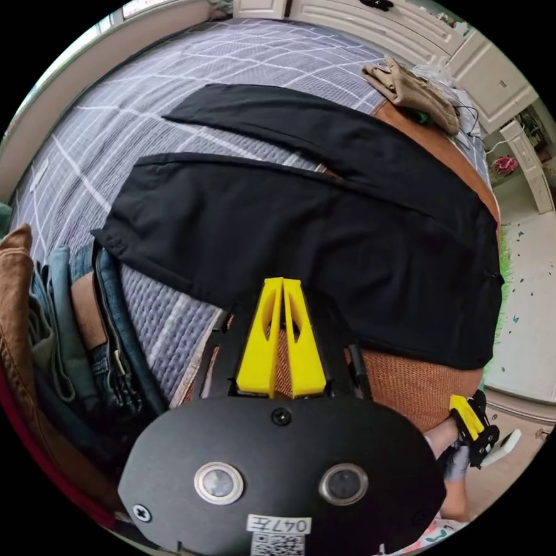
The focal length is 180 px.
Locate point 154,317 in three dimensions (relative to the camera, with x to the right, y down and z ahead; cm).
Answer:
(-30.6, 9.7, 37.2)

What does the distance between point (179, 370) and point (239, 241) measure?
355 mm

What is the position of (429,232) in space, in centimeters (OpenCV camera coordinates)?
(53.5, -16.5, 48.0)

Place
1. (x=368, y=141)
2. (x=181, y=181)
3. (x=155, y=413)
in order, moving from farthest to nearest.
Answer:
(x=368, y=141)
(x=181, y=181)
(x=155, y=413)

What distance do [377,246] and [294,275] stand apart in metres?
0.259

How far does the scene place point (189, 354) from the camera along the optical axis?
37.3 cm

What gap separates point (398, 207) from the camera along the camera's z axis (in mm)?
478

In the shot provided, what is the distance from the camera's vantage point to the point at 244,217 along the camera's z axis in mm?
421

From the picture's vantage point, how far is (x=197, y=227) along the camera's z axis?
15.89 inches

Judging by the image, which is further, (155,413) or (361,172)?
(361,172)

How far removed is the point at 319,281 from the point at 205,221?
1.043ft

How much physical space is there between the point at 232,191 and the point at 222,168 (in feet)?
0.282

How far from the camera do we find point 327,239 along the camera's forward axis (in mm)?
437

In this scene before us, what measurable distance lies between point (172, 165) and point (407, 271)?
0.779m

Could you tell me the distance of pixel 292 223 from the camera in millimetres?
431

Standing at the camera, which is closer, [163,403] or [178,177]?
[163,403]

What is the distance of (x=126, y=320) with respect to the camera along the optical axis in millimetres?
348

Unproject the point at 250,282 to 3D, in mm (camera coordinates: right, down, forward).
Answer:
(-64, 9, 400)

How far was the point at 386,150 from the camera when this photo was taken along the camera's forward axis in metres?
0.522

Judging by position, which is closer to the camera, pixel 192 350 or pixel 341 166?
pixel 192 350

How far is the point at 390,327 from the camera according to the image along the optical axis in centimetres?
42.9

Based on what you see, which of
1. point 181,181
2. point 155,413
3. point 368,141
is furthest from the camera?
point 368,141

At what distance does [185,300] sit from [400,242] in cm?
62.1
